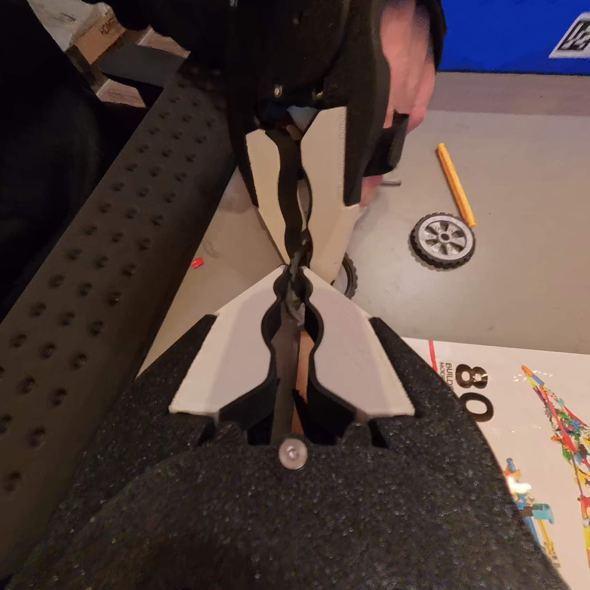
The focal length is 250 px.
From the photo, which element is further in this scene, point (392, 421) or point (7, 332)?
point (7, 332)

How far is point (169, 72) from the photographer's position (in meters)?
0.45

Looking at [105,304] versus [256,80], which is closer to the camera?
[256,80]

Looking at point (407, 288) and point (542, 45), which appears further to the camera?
point (542, 45)

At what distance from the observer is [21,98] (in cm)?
20.8

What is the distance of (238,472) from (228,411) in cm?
1.7

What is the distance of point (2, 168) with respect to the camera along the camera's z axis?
0.20m

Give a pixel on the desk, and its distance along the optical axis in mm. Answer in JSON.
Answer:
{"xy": [478, 191], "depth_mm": 207}

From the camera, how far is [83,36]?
1440 millimetres

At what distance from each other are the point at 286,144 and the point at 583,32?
304 mm

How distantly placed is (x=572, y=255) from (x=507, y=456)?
0.507ft

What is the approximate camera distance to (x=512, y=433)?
140mm

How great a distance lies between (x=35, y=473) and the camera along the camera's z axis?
0.14 meters

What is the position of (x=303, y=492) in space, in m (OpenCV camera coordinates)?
(0.002, 0.037, 0.046)

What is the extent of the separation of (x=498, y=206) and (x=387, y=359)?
0.20 metres

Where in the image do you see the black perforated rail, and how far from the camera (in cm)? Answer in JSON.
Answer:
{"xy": [96, 287], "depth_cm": 17.3}

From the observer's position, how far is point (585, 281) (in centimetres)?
17.6

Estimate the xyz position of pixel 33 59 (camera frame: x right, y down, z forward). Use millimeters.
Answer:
(-228, -205, 215)

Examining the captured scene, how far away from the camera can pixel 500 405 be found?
146 millimetres
